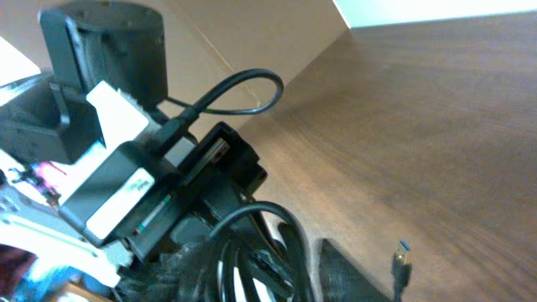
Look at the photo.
Input: Please, the length of the label at <120, 204> (cm)? A rough figure will do.
Output: 3 cm
Input: The label at <120, 204> — depth (cm)? A rough figure will do.
Output: 11 cm
